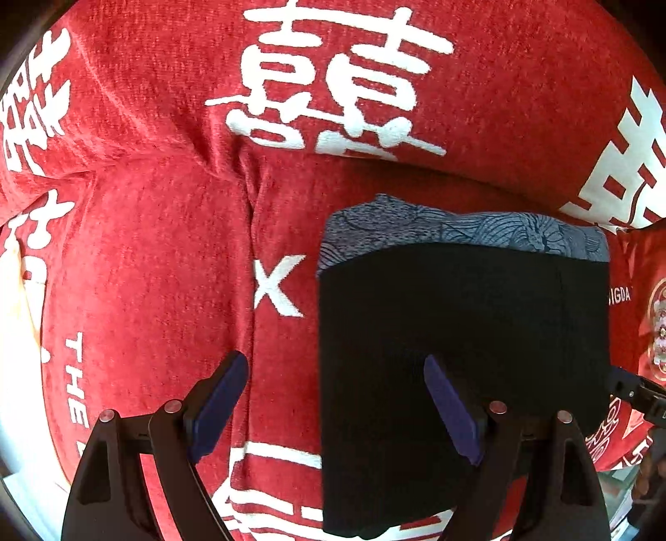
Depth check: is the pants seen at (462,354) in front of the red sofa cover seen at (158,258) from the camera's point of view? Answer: yes
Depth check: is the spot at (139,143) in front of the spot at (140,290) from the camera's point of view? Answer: yes
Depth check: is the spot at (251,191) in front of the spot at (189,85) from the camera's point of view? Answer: no
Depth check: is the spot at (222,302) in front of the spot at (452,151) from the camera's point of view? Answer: no
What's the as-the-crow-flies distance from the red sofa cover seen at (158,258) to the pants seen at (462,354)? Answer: about 0.245 metres
